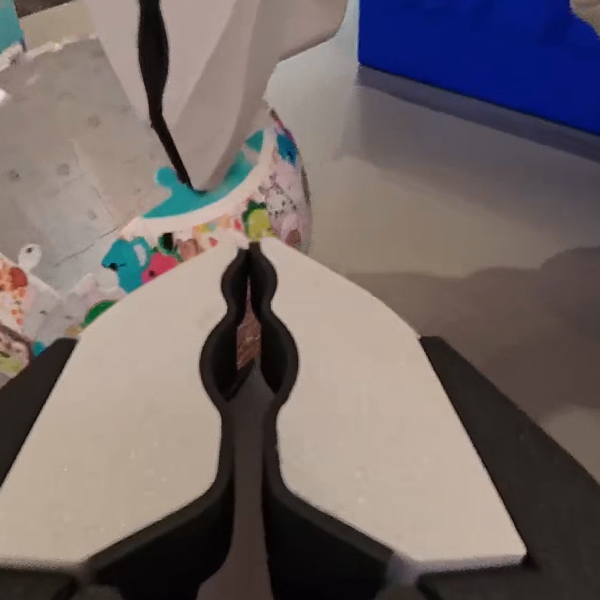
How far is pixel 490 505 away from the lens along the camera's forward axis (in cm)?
7.2

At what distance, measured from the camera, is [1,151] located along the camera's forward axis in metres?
0.139

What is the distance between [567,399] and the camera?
244 millimetres

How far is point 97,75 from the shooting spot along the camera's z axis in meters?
0.149

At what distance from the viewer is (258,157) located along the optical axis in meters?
0.162

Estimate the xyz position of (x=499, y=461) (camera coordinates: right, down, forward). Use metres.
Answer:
(0.025, 0.020, 0.077)

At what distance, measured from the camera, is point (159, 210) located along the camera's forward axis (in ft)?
0.467

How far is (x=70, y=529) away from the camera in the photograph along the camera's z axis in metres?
0.065

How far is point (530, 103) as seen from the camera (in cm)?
39.4

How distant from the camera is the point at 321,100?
1.324ft

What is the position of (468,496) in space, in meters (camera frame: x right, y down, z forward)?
(0.020, 0.023, 0.072)

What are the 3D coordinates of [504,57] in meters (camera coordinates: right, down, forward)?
(0.130, -0.159, 0.384)
